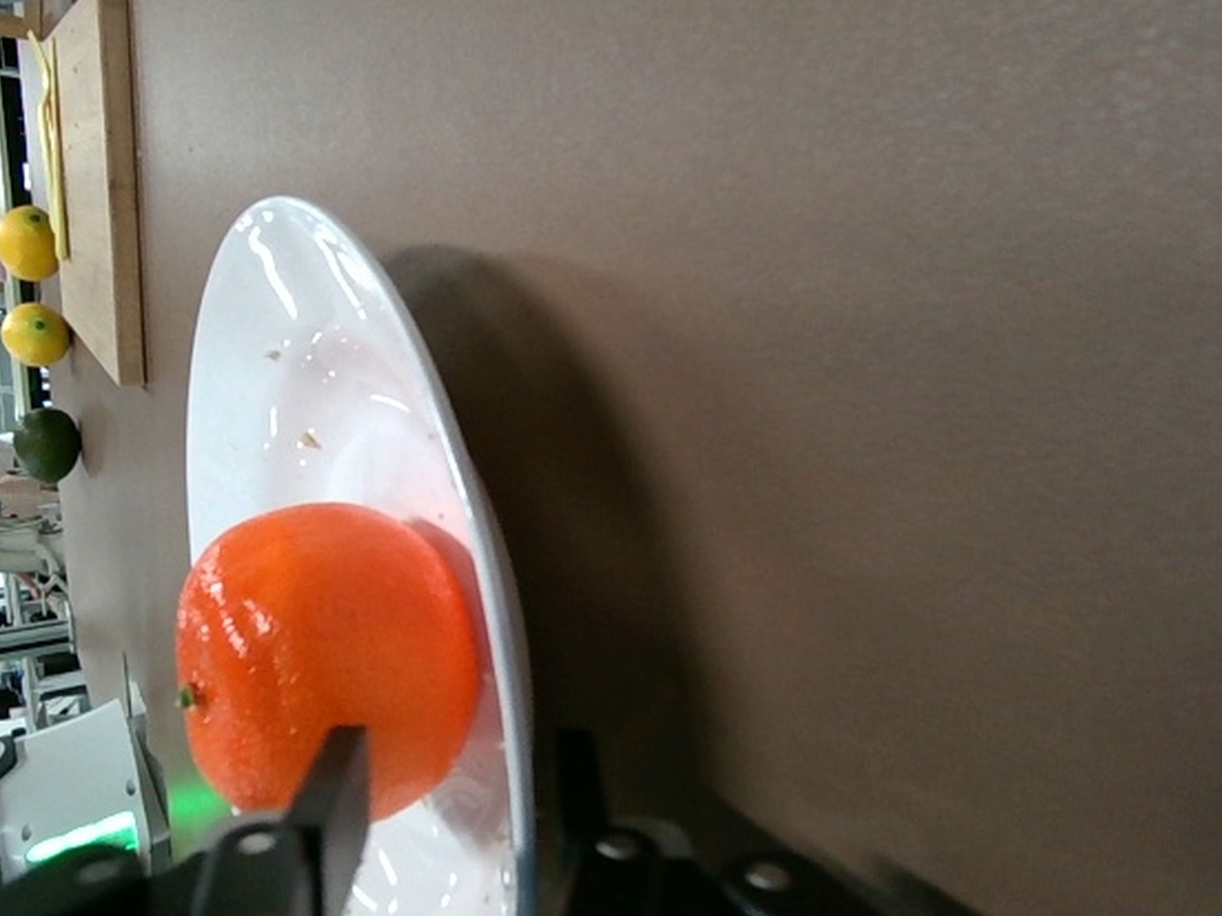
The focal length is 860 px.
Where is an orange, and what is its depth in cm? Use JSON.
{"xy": [322, 617], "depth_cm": 16.4}
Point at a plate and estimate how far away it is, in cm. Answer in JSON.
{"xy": [318, 402], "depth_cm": 24.0}
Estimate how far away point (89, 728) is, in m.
0.704
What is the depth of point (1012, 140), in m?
0.092
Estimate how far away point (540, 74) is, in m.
0.163
